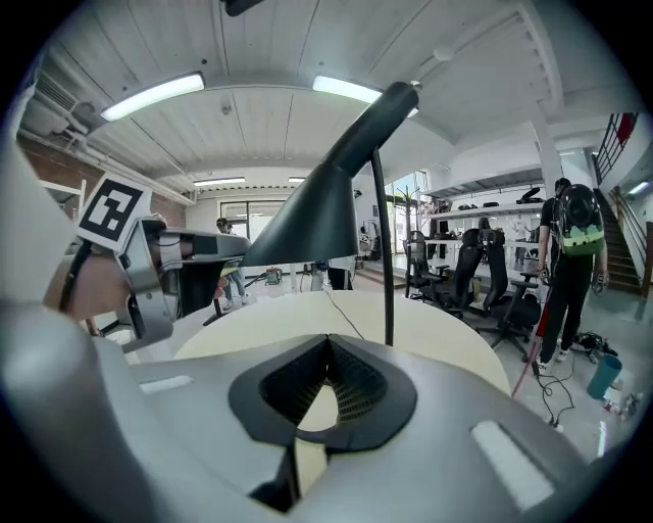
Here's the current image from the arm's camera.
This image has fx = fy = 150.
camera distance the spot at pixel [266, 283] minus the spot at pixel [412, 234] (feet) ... 5
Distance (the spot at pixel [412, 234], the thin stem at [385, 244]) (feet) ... 6
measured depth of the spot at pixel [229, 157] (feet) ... 7
